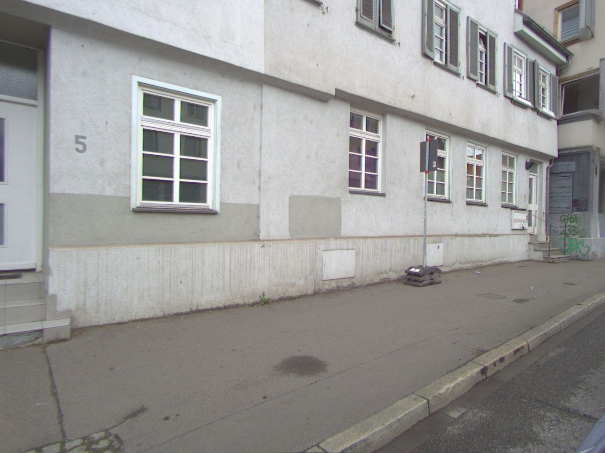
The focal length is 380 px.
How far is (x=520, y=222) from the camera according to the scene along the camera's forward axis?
38.6 ft

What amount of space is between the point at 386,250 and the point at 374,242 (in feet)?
1.38

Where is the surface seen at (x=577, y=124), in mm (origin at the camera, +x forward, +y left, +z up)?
(13114, -9933, 3547)

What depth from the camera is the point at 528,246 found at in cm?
1217

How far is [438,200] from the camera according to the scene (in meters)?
9.13

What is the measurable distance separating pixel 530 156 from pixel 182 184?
1162 cm

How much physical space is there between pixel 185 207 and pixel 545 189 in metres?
13.0

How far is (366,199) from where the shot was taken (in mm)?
7541

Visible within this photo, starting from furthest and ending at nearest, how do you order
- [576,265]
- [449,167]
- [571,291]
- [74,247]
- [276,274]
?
1. [576,265]
2. [449,167]
3. [571,291]
4. [276,274]
5. [74,247]

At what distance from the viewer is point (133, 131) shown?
4.98 meters

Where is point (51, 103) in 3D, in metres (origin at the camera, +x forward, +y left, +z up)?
(4.44, 2.89, 1.37)

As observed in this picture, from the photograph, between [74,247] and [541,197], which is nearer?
[74,247]

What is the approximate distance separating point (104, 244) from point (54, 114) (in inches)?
60.9

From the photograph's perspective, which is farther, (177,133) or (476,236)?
(476,236)

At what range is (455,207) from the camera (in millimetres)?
9646

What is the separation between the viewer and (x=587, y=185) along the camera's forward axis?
42.3ft

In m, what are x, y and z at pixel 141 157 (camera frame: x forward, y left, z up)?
(5.10, 2.15, 0.89)

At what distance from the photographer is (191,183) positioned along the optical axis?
18.2 feet

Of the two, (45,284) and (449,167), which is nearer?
(45,284)

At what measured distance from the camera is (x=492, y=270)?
31.1 feet

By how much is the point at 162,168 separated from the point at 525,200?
37.7 feet

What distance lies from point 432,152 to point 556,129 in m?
8.38

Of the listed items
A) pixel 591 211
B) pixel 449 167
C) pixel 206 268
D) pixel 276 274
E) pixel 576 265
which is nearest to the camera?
pixel 206 268
